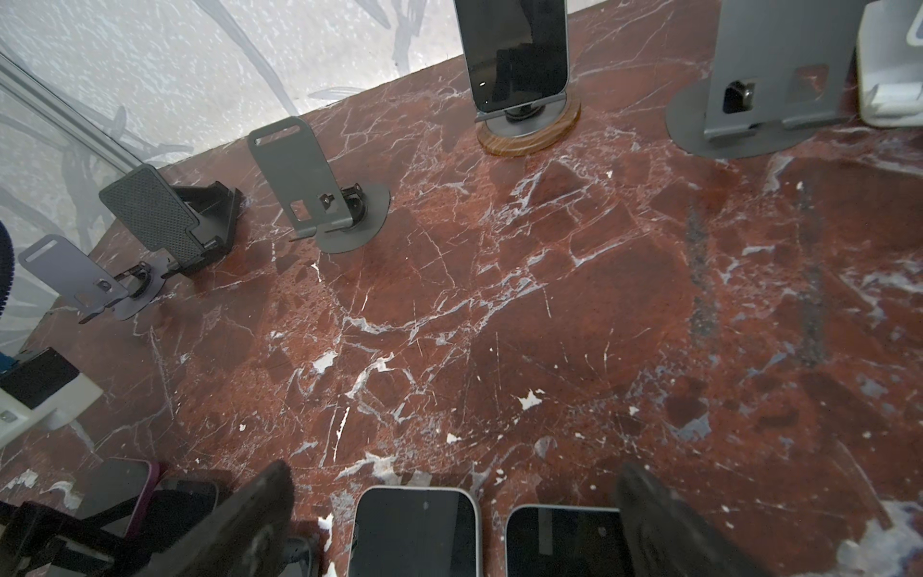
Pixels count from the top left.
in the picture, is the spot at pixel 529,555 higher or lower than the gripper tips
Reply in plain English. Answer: In the picture, the spot at pixel 529,555 appears lower than the gripper tips.
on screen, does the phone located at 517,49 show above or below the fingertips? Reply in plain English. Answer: In the photo, the phone located at 517,49 is above the fingertips.
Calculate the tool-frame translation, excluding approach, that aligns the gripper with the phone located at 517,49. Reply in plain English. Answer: The lateral and vertical move bringing the gripper in line with the phone located at 517,49 is 5.1 cm to the right and 12.6 cm up.
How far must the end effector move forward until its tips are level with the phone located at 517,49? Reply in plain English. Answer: The approach depth from the fingertips to the phone located at 517,49 is about 21.1 cm.
